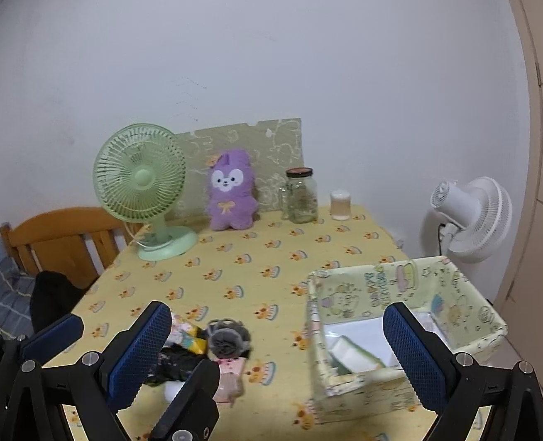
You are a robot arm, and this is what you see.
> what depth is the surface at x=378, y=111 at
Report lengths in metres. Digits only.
0.684
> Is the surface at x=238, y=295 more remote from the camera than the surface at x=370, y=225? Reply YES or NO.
NO
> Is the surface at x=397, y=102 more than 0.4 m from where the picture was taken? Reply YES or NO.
YES
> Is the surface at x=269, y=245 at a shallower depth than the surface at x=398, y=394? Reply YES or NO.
NO
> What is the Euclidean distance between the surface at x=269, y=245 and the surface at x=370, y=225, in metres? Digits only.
0.269
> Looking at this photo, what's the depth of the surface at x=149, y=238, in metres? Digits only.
0.631
